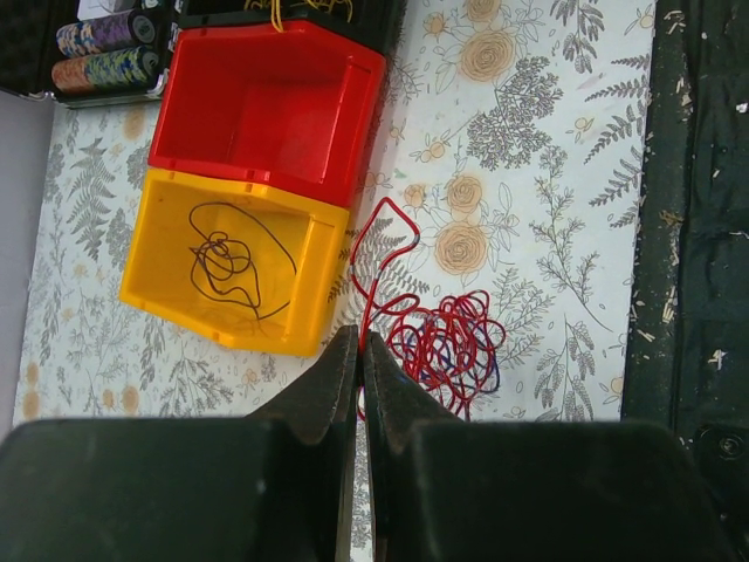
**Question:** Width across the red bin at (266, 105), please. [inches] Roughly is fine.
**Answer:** Looks like 5 in.

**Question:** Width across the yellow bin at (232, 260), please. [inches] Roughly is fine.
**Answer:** Looks like 5 in.

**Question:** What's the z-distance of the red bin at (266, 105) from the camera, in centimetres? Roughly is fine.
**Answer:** 44 cm or so.

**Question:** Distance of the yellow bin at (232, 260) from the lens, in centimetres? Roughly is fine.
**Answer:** The depth is 44 cm.

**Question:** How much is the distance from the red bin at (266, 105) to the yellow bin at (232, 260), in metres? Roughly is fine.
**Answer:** Looks like 0.15 m.

